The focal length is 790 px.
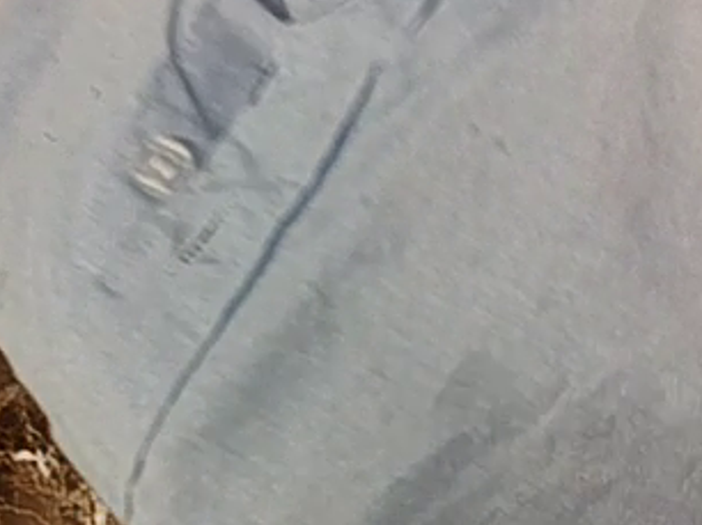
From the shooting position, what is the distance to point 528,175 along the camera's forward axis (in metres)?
0.122

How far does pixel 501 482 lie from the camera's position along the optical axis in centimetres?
11.8

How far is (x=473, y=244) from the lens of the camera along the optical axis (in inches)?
4.92

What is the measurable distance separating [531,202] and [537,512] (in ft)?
0.159

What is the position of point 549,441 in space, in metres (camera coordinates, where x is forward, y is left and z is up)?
(0.115, -0.030, -0.027)

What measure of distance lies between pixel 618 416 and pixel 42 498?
25.5 cm

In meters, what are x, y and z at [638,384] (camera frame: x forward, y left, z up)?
(0.110, -0.043, -0.017)

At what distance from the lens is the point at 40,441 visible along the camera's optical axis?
0.301m

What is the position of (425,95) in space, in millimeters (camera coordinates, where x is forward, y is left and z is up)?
(134, -13, 29)

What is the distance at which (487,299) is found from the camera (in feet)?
0.402

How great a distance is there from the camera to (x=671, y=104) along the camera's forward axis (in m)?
0.112

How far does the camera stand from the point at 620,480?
0.362ft

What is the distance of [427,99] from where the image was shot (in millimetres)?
133

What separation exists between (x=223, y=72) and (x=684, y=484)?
0.118 metres

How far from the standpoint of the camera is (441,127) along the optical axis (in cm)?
13.1
